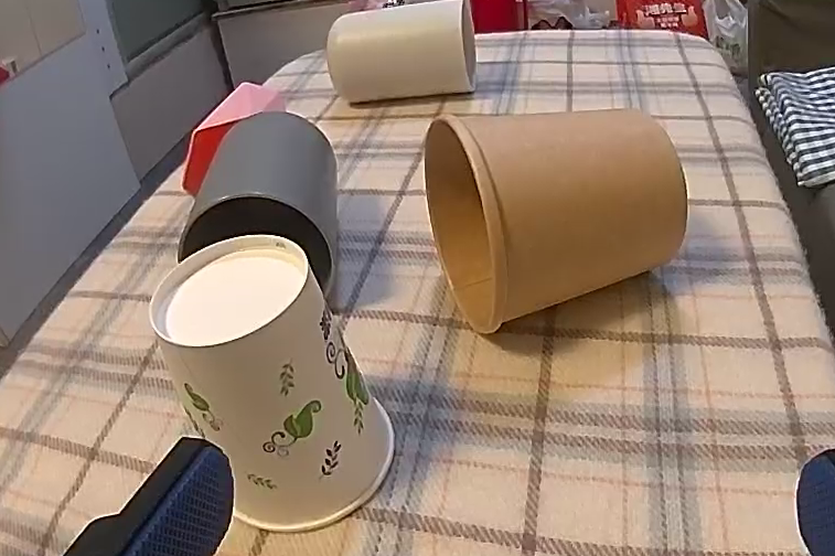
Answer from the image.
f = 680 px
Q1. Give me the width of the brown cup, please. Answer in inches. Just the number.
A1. 2.9

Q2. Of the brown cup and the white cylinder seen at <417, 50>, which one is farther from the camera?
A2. white cylinder

